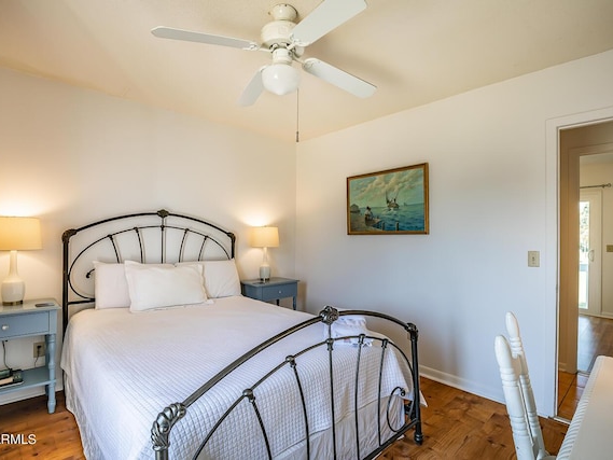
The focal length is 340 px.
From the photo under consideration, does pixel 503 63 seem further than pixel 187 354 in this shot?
Yes

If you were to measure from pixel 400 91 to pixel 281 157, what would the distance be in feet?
5.90

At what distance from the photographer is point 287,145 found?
4287mm

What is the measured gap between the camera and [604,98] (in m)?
2.25

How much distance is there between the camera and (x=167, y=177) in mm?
3219

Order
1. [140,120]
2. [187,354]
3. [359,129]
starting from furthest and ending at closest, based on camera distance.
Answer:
[359,129], [140,120], [187,354]

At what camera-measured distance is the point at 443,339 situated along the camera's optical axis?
2971mm

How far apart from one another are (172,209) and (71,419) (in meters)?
1.83

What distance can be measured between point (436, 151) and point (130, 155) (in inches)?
108

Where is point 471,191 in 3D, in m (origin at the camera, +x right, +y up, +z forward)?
(1.35, 0.32, 2.82)

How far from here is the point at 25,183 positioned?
8.15ft

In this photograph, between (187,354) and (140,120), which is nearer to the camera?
(187,354)

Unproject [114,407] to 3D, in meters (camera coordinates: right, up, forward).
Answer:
(-0.74, -0.69, 1.28)

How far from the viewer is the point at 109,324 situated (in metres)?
2.13

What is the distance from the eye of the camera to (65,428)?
6.99 ft

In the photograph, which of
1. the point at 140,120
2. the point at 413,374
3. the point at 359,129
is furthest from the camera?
the point at 359,129

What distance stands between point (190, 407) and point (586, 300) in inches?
260

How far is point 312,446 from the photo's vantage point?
1.53 metres

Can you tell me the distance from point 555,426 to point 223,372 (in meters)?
2.42

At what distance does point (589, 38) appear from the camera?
2.08 metres

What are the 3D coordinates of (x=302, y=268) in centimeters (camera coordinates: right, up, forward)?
(-6, -49, 427)

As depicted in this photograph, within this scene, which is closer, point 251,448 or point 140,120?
point 251,448

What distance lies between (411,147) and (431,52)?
1069 millimetres
